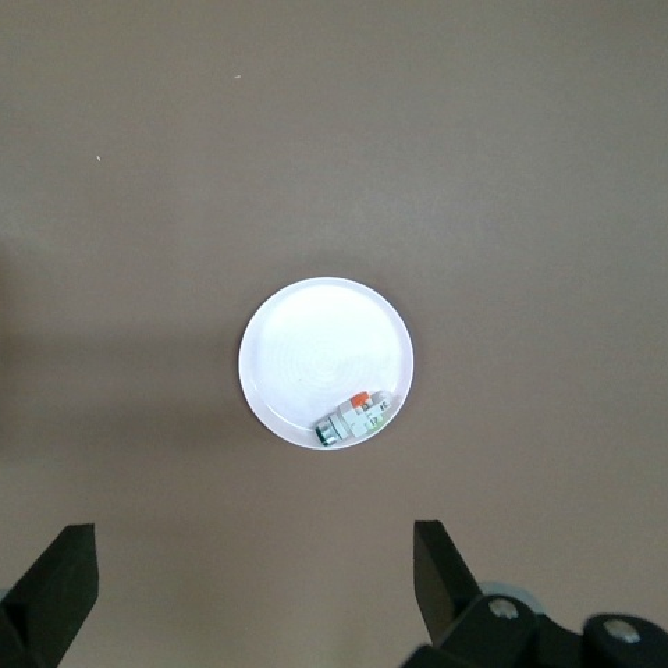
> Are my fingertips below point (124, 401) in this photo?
Yes
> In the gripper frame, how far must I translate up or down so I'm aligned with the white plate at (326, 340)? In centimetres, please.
Up by 0.7 cm
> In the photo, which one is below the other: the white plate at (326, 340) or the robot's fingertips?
The robot's fingertips
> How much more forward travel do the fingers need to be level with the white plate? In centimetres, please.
42.0 cm
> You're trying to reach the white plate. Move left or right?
Right
